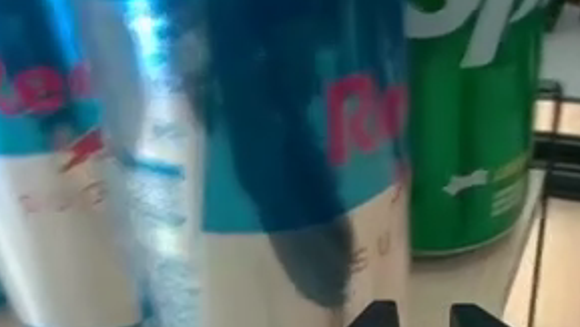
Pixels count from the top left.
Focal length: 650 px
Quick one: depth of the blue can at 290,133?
The depth is 9.2 cm.
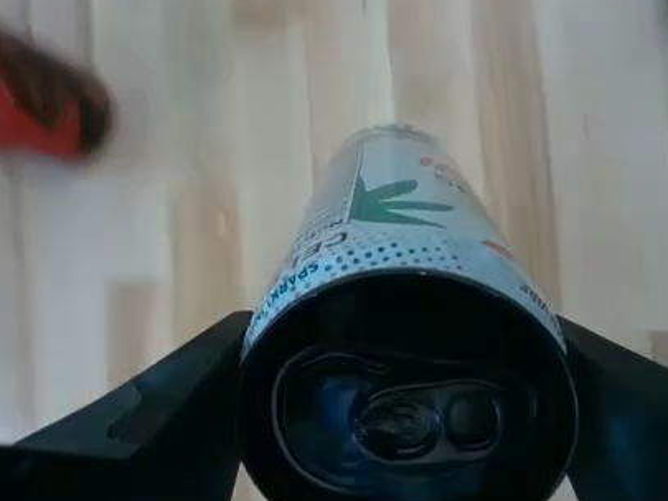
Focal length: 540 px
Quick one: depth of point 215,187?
The depth is 30.4 cm.
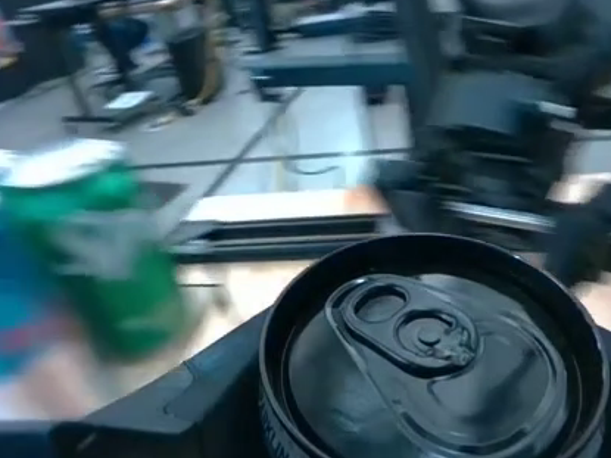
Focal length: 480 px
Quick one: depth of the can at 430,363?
The depth is 6.9 cm.
